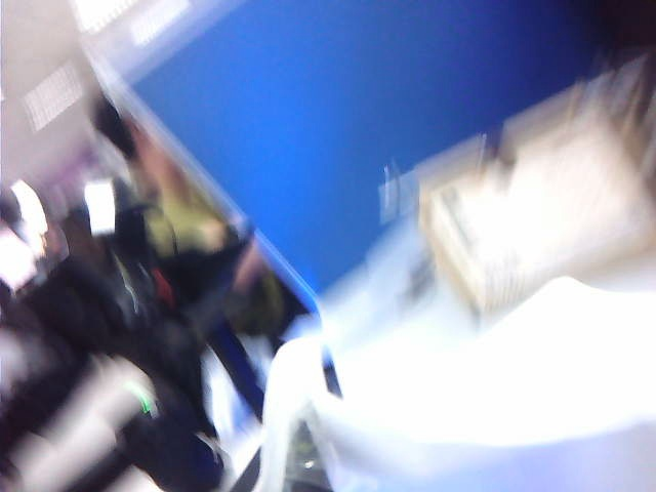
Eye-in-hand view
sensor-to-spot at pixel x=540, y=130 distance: 40.1 cm
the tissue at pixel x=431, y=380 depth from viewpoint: 44.3 cm
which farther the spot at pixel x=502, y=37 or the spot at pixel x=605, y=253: the spot at pixel x=502, y=37
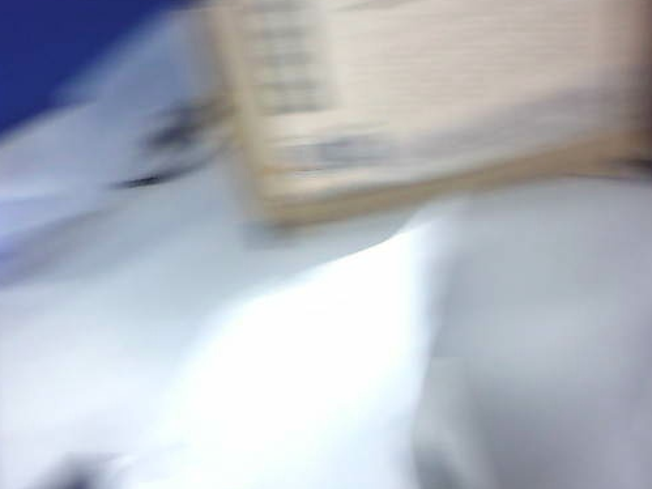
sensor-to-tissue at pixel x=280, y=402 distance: 26.1 cm
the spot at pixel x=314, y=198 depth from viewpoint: 30.2 cm
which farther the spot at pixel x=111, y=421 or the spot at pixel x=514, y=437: the spot at pixel x=111, y=421
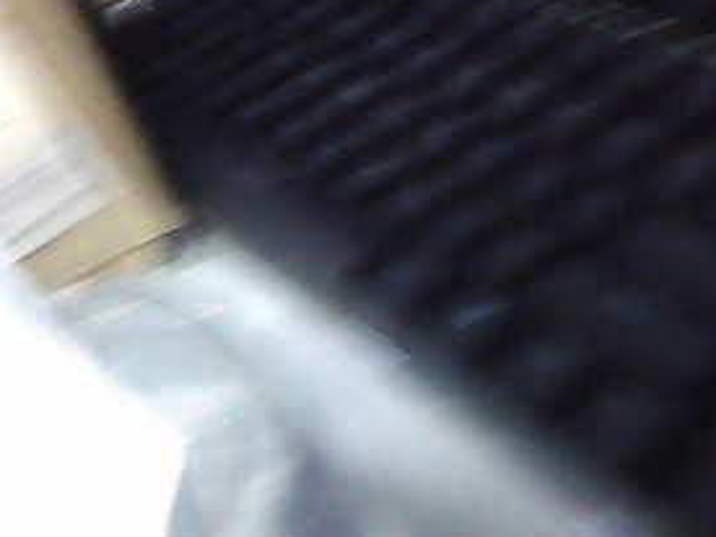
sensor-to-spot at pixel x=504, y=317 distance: 27.2 cm
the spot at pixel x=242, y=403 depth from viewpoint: 33.9 cm
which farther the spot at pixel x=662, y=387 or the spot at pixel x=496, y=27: the spot at pixel x=496, y=27
